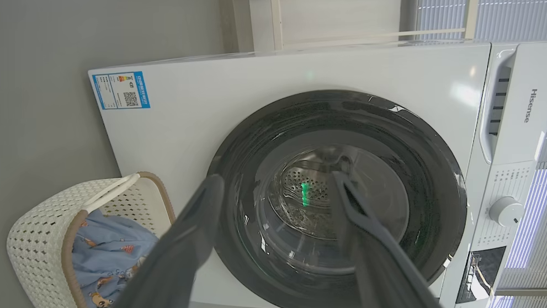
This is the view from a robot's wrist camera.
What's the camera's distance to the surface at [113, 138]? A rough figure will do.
53 centimetres from the camera.
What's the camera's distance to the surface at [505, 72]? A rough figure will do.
36 centimetres from the camera.
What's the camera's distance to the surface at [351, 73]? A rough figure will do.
40 centimetres from the camera.
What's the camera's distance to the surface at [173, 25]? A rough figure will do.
74 centimetres from the camera.
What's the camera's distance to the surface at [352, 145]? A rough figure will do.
45 centimetres from the camera.
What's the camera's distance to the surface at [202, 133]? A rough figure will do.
48 centimetres from the camera.
